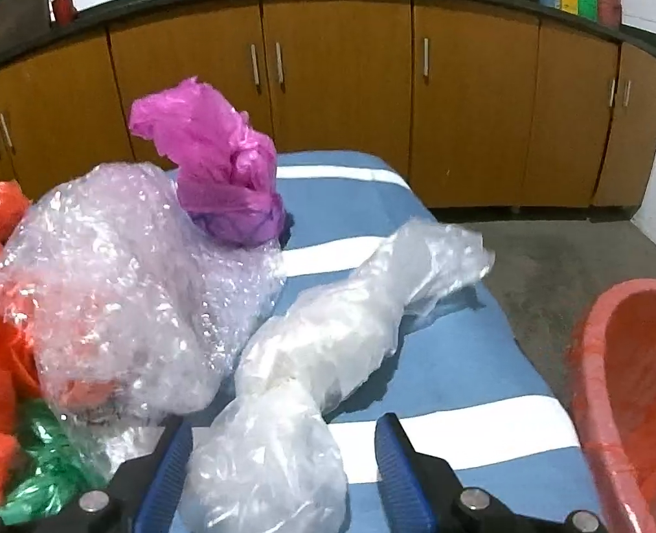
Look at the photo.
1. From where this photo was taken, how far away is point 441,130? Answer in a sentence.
The depth of point 441,130 is 107.4 centimeters.
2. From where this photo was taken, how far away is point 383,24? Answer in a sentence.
The depth of point 383,24 is 87.9 centimeters.
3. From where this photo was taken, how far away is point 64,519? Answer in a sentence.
The depth of point 64,519 is 5.4 centimeters.
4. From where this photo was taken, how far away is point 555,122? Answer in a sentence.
The depth of point 555,122 is 109.1 centimeters.
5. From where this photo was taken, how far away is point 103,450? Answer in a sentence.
The depth of point 103,450 is 9.9 centimeters.
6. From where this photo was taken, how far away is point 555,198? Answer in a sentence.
The depth of point 555,198 is 126.4 centimeters.
